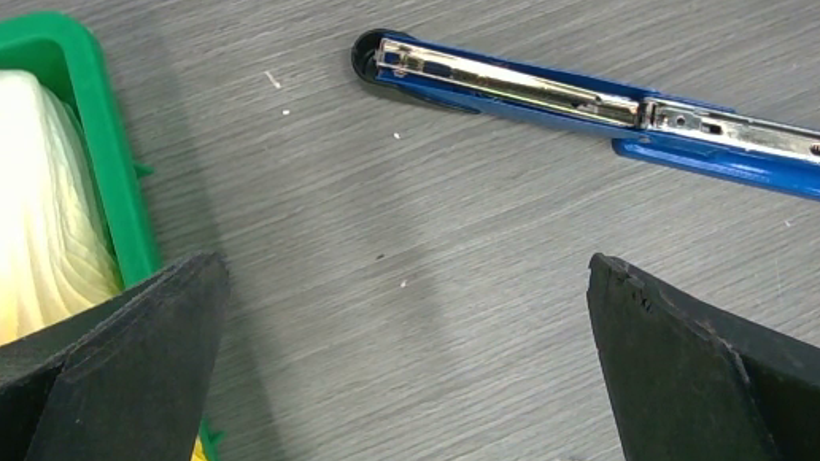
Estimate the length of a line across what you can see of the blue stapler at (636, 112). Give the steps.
Physical span ≈ 3.5 cm
Endpoints: (626, 156), (642, 88)
Apparent span = √((642 − 626)² + (156 − 88)²) = 70 px
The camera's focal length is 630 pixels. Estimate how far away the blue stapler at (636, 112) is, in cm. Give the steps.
Distance from the camera = focal length × physical span ÷ apparent span = 630 × 3.5 ÷ 70 = 31.5 cm
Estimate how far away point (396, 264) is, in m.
0.304
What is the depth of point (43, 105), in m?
0.241
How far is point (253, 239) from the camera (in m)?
0.299
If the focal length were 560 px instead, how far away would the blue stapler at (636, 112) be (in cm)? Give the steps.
Distance from the camera = focal length × physical span ÷ apparent span = 560 × 3.5 ÷ 70 = 28.0 cm
